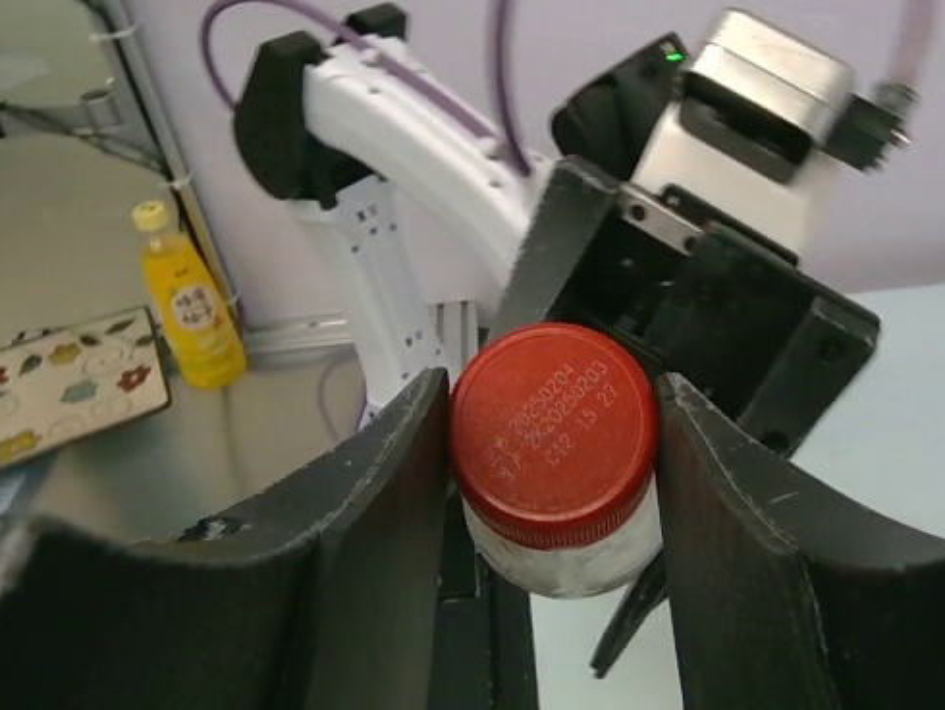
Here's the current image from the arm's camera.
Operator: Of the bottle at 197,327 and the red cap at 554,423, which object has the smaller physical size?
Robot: the red cap
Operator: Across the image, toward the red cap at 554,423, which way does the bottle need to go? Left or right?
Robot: right
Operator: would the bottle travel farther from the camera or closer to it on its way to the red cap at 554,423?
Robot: closer
